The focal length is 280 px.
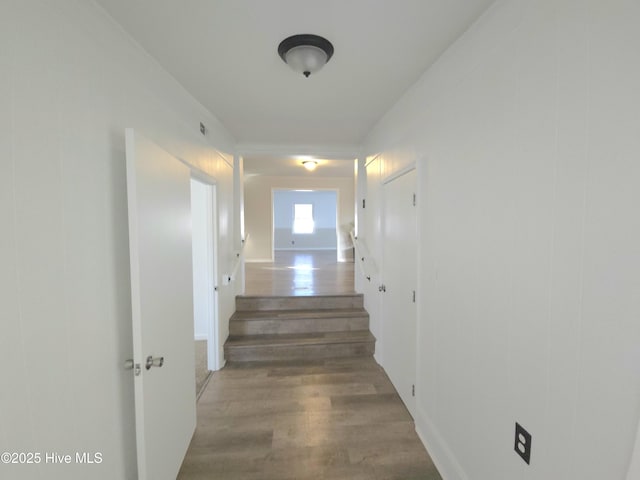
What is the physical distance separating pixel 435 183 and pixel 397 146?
0.78 metres

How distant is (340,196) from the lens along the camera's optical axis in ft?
24.8

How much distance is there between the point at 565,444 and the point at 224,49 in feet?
7.72

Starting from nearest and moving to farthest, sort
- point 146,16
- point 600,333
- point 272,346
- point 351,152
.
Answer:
point 600,333
point 146,16
point 272,346
point 351,152

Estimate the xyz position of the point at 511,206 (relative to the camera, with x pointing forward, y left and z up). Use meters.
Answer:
(1.16, -0.80, 0.14)

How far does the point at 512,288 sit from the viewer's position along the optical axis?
116cm

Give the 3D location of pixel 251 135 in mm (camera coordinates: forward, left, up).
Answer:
(3340, 826, 1259)

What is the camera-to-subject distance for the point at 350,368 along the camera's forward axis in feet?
9.95

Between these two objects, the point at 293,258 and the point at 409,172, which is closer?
the point at 409,172

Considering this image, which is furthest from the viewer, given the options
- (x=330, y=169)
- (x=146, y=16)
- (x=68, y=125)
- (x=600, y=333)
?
(x=330, y=169)

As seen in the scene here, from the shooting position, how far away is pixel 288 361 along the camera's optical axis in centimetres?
319

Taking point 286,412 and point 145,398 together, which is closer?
point 145,398

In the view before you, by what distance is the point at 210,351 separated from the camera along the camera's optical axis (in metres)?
2.98

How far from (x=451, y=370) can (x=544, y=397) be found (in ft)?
2.23

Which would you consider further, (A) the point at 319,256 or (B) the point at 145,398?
(A) the point at 319,256

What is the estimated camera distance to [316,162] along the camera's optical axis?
5098 millimetres

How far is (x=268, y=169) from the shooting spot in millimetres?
6051

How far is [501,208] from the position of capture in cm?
122

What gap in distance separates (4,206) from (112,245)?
487 mm

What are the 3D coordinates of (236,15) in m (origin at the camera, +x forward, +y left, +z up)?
(1.33, 0.40, 1.08)

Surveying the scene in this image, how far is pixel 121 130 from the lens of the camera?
1346mm

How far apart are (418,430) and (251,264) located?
5.81 meters

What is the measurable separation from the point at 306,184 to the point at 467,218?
6.15 meters
